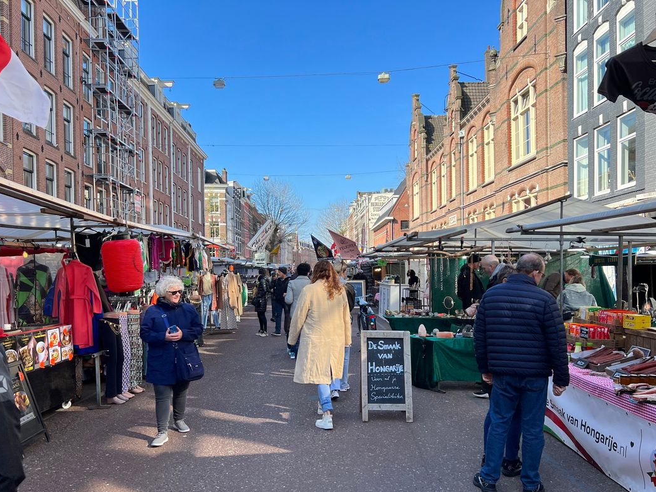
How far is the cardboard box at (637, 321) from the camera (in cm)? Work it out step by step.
Edges: (622, 320), (651, 322)
Physical size ≈ 29.9 cm
Size in pixels = √((651 − 622)² + (322 − 320)²) = 29 px
Focal length ≈ 510 px
Depth = focal length × physical size / size in pixels = 510 × 29.9 / 29 = 525.8 cm
